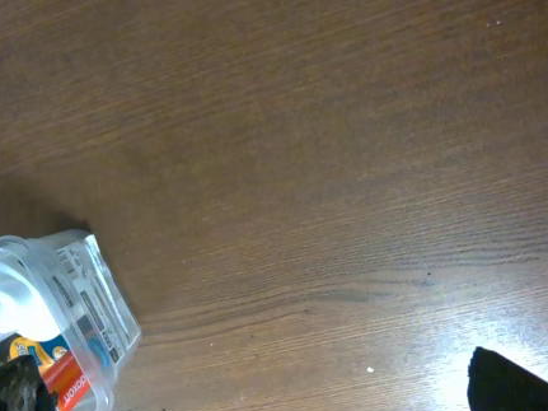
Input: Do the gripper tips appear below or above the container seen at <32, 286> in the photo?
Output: below
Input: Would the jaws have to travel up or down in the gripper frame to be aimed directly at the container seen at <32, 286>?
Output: down
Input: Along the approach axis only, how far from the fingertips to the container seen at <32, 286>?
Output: around 13.6 cm
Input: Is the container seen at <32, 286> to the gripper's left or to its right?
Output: left
